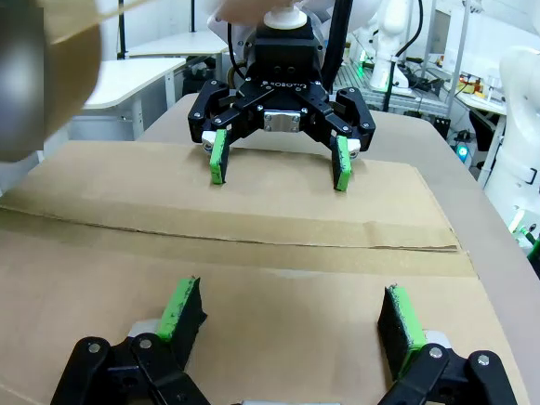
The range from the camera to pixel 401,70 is 161 centimetres.
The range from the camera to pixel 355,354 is 13 centimetres.
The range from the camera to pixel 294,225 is 20 centimetres.
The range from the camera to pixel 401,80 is 148 centimetres.
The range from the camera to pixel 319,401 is 11 centimetres.
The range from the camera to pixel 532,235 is 53 centimetres.
